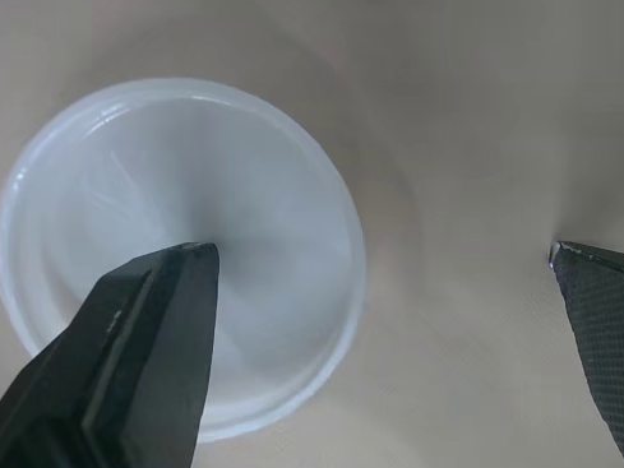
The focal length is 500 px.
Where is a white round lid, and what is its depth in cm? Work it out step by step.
Location: (222, 199)
Edges: (16, 162), (355, 334)
Size in the image = √((355 − 16)² + (334 − 162)²) = 380 px
Real size ≈ 7.4 cm
Distance = focal length × real size / size in the image = 500 × 7.4 / 380 = 9.7 cm
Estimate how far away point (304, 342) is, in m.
0.102
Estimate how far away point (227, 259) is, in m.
0.100
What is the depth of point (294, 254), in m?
0.100
